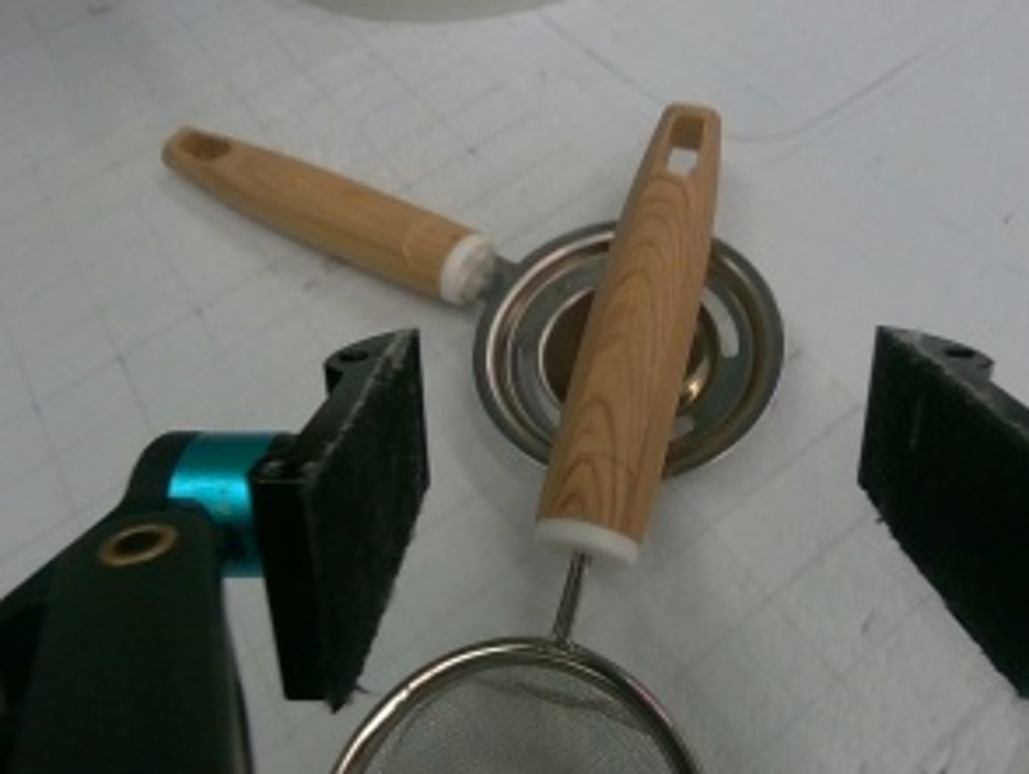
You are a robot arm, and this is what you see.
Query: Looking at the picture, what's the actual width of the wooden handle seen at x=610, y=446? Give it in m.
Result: About 0.022 m
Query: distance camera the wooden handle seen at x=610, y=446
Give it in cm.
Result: About 14.3 cm
